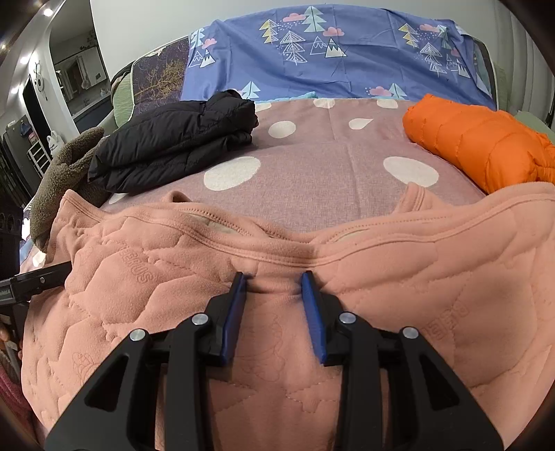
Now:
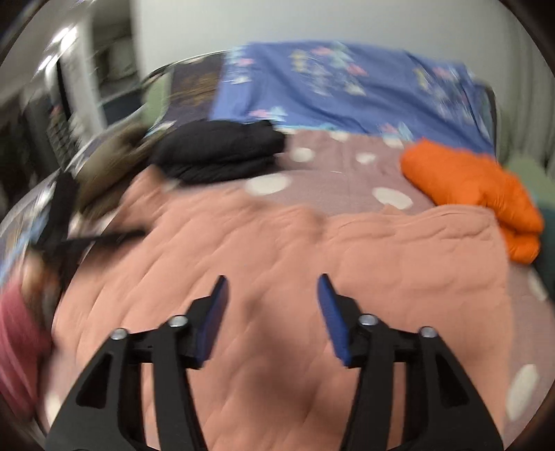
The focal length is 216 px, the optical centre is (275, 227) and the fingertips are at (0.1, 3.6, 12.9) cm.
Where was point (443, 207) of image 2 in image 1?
[502, 192]
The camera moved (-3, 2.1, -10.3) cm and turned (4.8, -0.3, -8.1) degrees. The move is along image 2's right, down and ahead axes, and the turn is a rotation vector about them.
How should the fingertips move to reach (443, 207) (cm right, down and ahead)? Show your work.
Same point in image 1: (502, 192)
Lens distortion: too large to triangulate
Depth by eye ≈ 18.9 cm
Right of the camera ≈ 19.2 cm
Down from the camera ≈ -2.3 cm
Offset = (right, down, depth) - fingertips = (19.2, -2.3, 18.9) - (0.1, 3.6, 12.9) = (19.1, -5.9, 6.0) cm
Between the fingers? no
